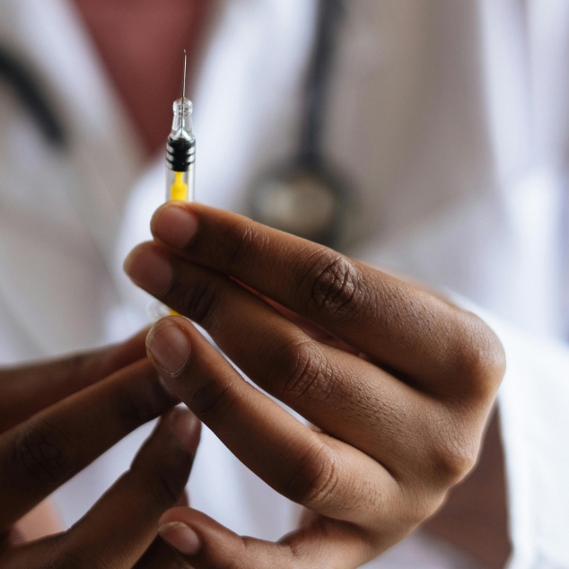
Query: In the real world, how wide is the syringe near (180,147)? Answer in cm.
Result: about 0.8cm
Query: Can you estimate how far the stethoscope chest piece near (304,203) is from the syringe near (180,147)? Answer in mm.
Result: about 151mm
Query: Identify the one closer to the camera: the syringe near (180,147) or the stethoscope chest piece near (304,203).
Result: the syringe
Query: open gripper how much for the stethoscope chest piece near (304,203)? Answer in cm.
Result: about 4.3cm
